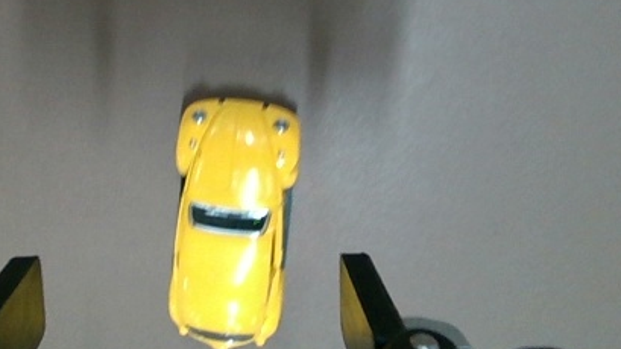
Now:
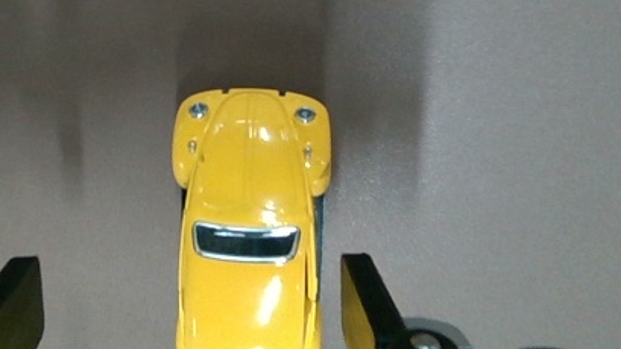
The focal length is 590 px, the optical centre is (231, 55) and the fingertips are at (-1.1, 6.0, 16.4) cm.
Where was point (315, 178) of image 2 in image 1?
[286, 174]
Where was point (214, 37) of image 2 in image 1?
[216, 54]
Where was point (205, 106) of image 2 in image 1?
[204, 114]
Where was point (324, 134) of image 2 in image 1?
[295, 141]
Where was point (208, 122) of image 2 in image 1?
[206, 126]
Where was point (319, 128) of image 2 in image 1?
[291, 136]
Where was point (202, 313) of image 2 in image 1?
[192, 272]
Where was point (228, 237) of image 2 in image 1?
[215, 216]
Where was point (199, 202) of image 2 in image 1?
[195, 187]
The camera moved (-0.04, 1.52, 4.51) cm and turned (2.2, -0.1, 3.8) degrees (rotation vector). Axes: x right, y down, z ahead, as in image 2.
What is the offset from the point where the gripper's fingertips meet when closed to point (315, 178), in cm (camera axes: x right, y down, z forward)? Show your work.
Same point in image 1: (286, 174)
Lens distortion: small
Corrected for the turn = (286, 174) rotated by (-2.2, 0.1, -3.8) degrees = (296, 194)
Shift in x = 296 − 315 = -19 px
Pixels from centre = 296 − 231 = 65 px
Depth = (focal length × move right − pixels from centre × move ahead) ÷ shift = (590 × (-0.04) − 65 × 4.51) ÷ (-19) = (-23.6 − 293.15) ÷ (-19) = -316.75 ÷ (-19) = 16.7 cm
Right of the camera = (x − centre x) × depth ÷ focal length = (315 − 231) × 16.7 ÷ 590 = 2.4 cm
Down from the camera = (y − centre y) × depth ÷ focal length = (178 − 55) × 16.7 ÷ 590 = 3.5 cm
Offset = (right, down, depth) − fingertips = (2.4, 3.5, 16.7) − (-1.1, 6.0, 16.4) = (3.5, -2.5, 0.3) cm
Between the fingers? no
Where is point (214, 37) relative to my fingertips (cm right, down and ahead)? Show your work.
Same point in image 1: (216, 54)
Lens distortion: small
Corrected for the turn = (216, 54) rotated by (-2.2, 0.1, -3.8) degrees = (218, 78)
Shift in y = 78 − 37 = 41 px
Pixels from centre = 78 − 55 = 23 px
Depth = (focal length × move down − pixels from centre × move ahead) ÷ shift = (590 × 1.52 − 23 × 4.51) ÷ 41 = (896.8 − 103.73) ÷ 41 = 793.07 ÷ 41 = 19.3 cm
Right of the camera = (x − centre x) × depth ÷ focal length = (214 − 231) × 19.3 ÷ 590 = -0.6 cm
Down from the camera = (y − centre y) × depth ÷ focal length = (37 − 55) × 19.3 ÷ 590 = -0.6 cm
Offset = (right, down, depth) − fingertips = (-0.6, -0.6, 19.3) − (-1.1, 6.0, 16.4) = (0.5, -6.6, 2.9) cm
Between the fingers? no
